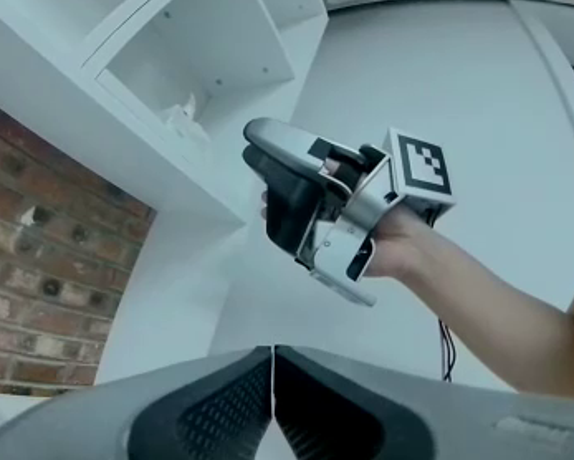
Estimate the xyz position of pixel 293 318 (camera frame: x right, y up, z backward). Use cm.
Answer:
(1.8, -23.1, -62.9)

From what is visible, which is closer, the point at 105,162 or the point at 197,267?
the point at 105,162

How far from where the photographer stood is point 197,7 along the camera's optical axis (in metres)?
0.34

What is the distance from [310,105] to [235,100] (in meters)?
0.50

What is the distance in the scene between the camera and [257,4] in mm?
327

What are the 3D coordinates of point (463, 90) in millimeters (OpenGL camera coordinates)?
(615, 479, -695)

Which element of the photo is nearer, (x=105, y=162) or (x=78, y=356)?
(x=105, y=162)

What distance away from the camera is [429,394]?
0.209 ft

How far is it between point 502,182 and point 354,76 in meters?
0.68

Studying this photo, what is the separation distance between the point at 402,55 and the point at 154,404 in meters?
1.24

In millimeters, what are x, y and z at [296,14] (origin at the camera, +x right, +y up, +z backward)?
(33, 605, -568)

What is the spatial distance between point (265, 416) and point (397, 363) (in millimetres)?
520

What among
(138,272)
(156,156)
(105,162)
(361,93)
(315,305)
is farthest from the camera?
(361,93)

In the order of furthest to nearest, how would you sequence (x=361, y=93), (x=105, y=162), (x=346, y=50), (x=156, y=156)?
(x=346, y=50) > (x=361, y=93) > (x=105, y=162) > (x=156, y=156)

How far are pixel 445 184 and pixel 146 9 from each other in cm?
33.5

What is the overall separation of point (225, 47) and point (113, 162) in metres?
0.32

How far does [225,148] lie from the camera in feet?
1.52

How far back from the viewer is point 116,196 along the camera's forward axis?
1.524ft

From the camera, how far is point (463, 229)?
0.55 metres

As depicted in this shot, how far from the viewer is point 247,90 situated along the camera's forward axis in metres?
0.52

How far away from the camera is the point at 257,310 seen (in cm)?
67.7

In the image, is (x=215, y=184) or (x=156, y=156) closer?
(x=156, y=156)

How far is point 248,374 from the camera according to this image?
0.284 feet
